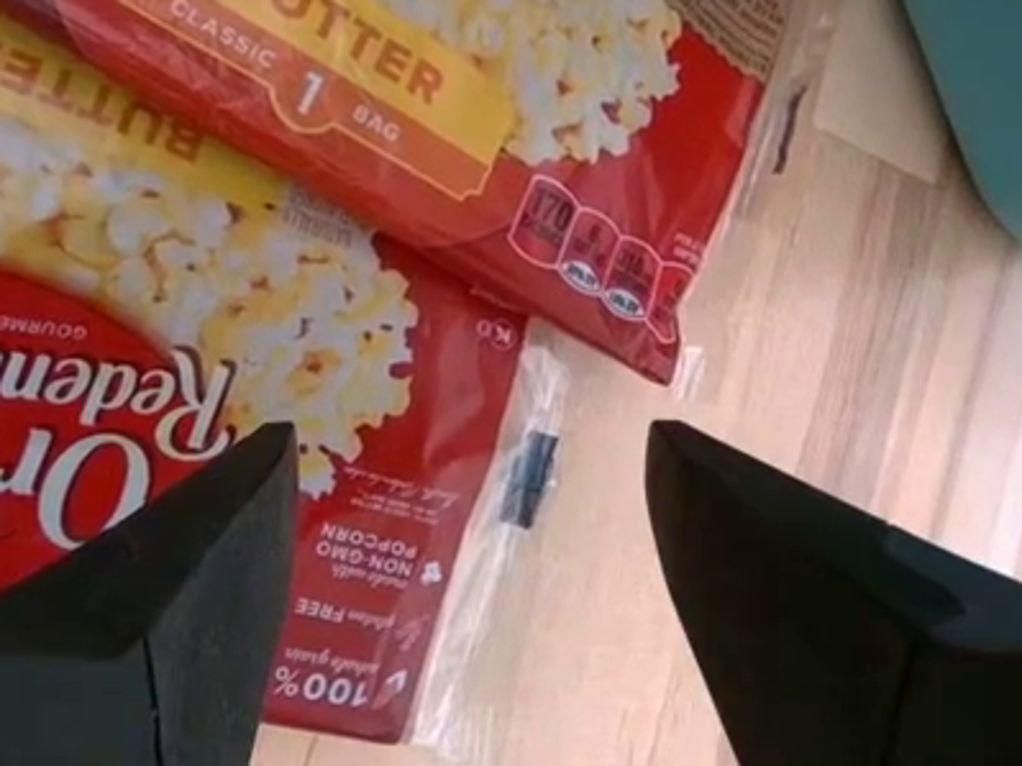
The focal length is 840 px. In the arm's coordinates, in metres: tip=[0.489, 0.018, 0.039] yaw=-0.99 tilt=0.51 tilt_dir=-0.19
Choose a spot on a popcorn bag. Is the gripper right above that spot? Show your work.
Popcorn bag: pixel (464, 21)
Going straight down, the gripper lands at: (399, 418)
Offset right in the picture ≈ 0.008 m
Offset up in the picture ≈ 0.065 m
Picture right, in the arm's axes = (cos(yaw), sin(yaw)) = (cos(-0.99), sin(-0.99)) = (0.549, -0.836)
Picture up, in the arm's axes = (-sin(yaw), cos(yaw)) = (0.836, 0.549)
Move = offset right · picture right + offset up · picture up = 0.008 · (0.549, -0.836) + 0.065 · (0.836, 0.549) = (0.059, 0.029) m
New position = tip + move = (0.489, 0.018) + (0.059, 0.029) = (0.548, 0.047) m
Distance to move = √(0.059² + 0.029²) = 0.066 m
Lined up (within 0.02 m)? 0.066 ≥ 0.02, so no
